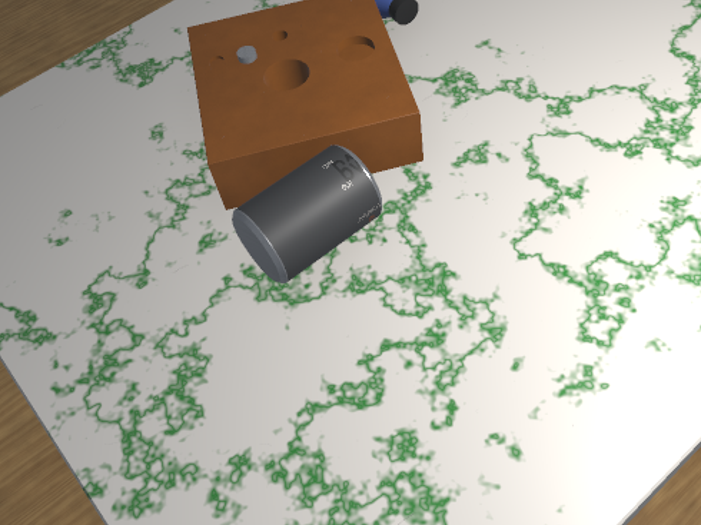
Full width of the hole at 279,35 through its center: 16 millimetres
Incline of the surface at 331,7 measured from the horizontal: 0 degrees
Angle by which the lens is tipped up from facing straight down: 36 degrees
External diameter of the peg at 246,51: 18 millimetres
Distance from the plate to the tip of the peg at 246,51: 7 millimetres
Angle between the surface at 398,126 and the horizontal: 90 degrees
